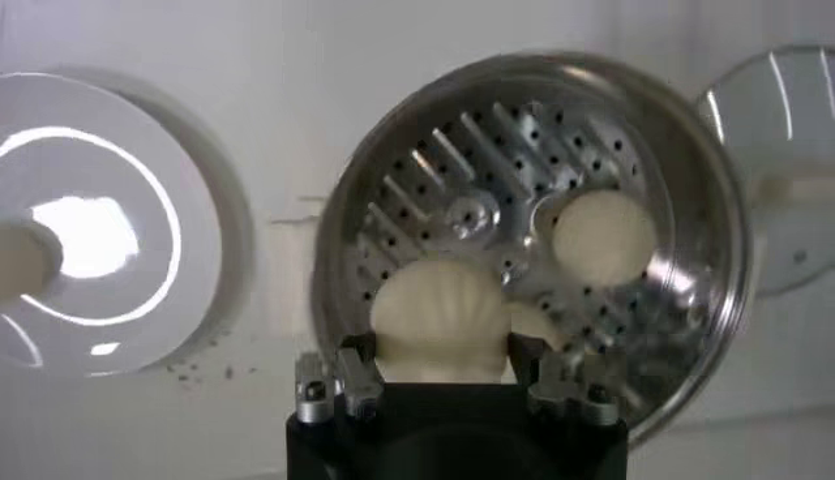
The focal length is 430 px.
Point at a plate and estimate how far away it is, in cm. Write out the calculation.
Position in the image: (106, 191)
Opposite edges: (110, 93), (110, 373)
Apparent span = 373 - 93 = 280 px
True span ≈ 31.0 cm
Distance from the camera = focal length * true span / apparent span = 430 * 31.0 / 280 = 47.6 cm
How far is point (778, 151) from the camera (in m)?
0.504
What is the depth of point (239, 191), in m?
0.469
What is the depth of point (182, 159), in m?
0.437
